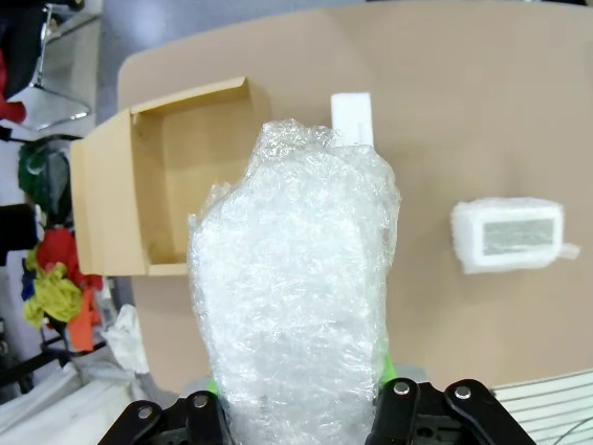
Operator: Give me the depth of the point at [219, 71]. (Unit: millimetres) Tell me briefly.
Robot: About 558 millimeters from the camera.
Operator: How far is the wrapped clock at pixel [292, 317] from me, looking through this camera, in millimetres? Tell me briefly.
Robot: Around 101 millimeters.
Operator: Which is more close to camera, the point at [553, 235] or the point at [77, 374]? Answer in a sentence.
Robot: The point at [553, 235] is closer to the camera.
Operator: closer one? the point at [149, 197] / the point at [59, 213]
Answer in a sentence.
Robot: It looks like the point at [149, 197] is nearer.
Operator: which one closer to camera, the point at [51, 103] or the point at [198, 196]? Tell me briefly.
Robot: Going with the point at [198, 196].
